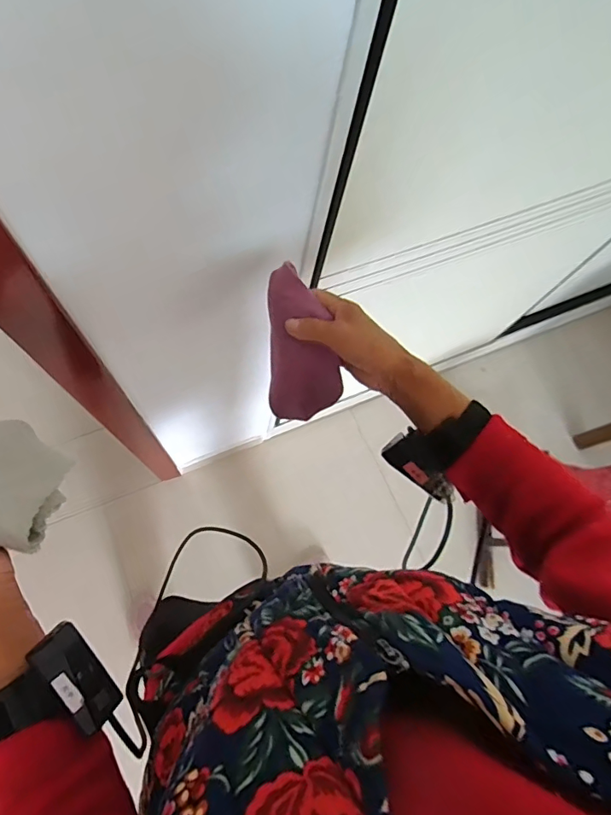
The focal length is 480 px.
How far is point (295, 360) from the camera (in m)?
0.475
